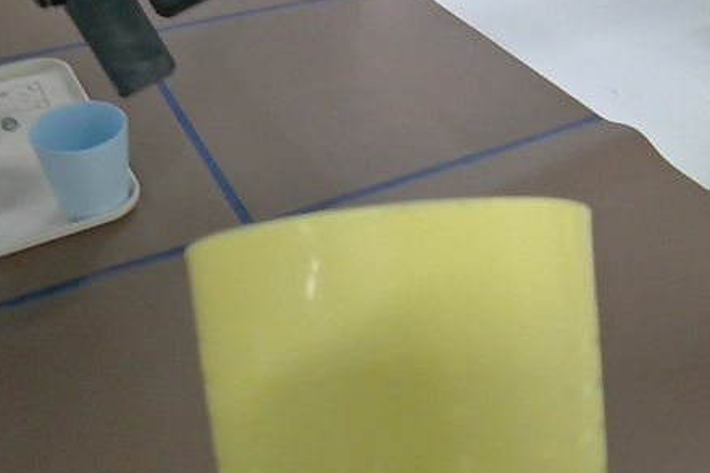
the pale blue cup at (79, 139) width estimate: 7cm
the pale blue cup at (79, 139) depth (from camera): 63cm
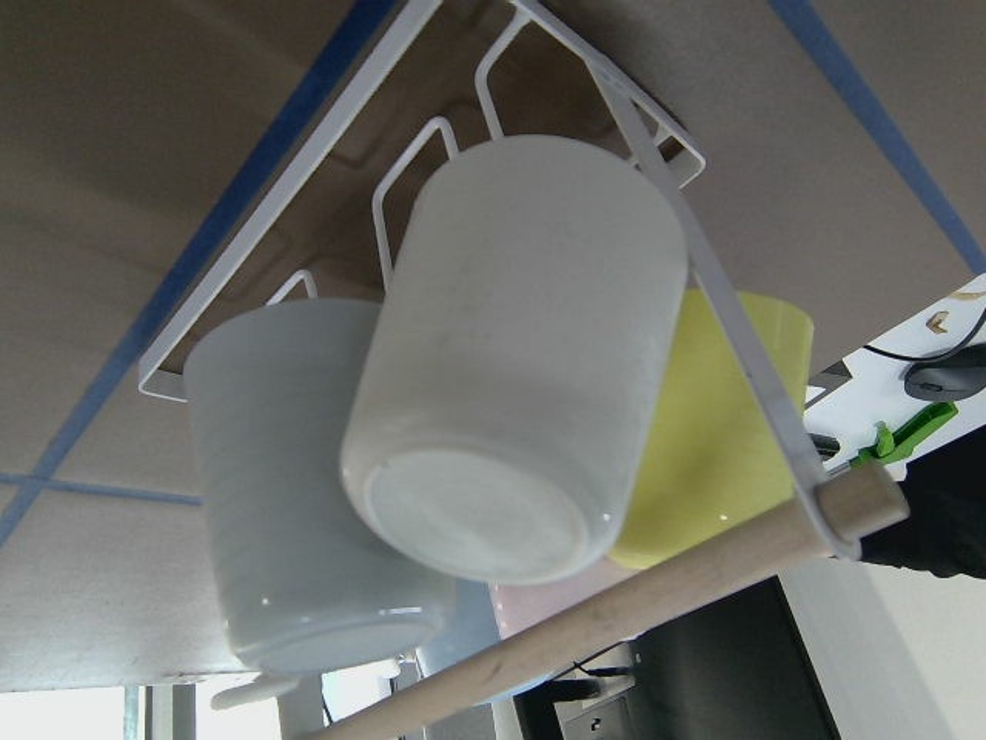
the white IKEA cup at (509, 392) width estimate: 6cm
the white IKEA cup at (509, 392) depth (from camera): 13cm
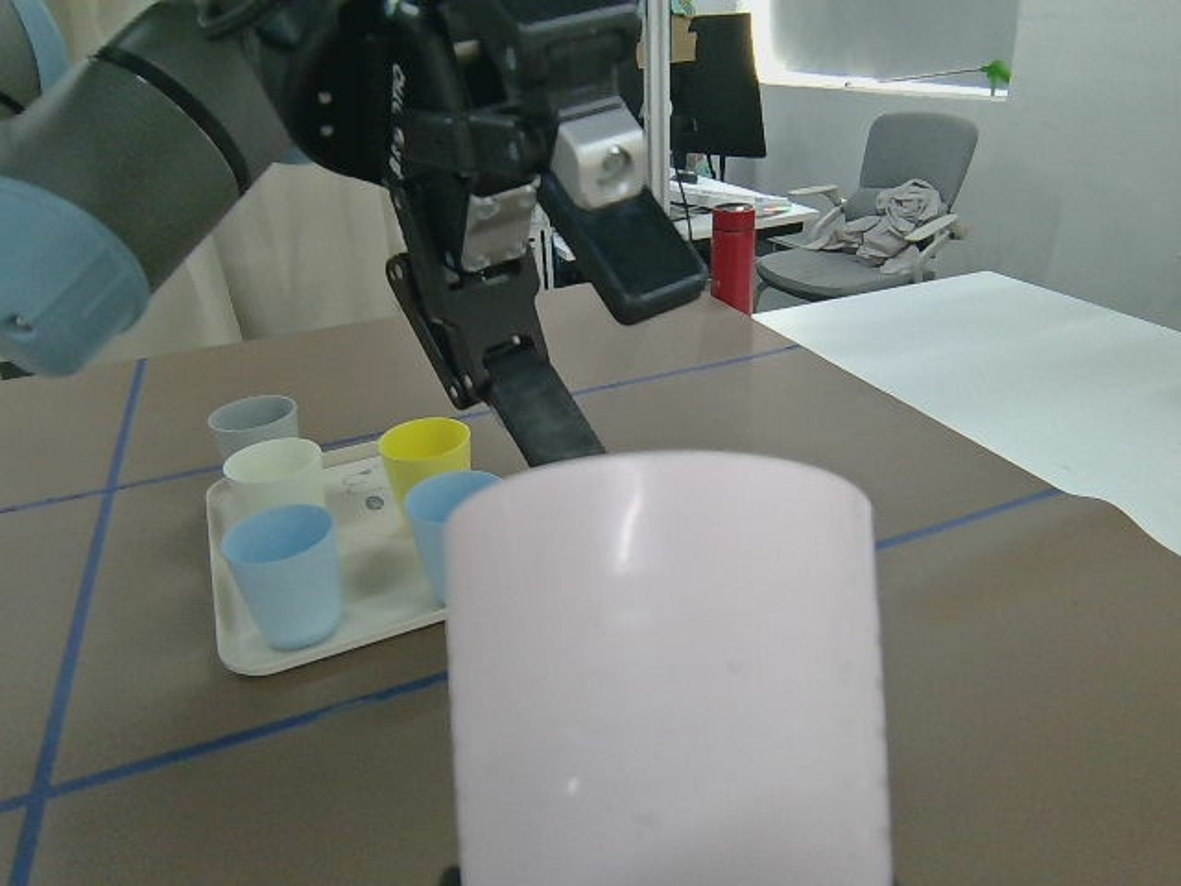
the pale blue cup at (288, 595) depth (from camera): 58cm
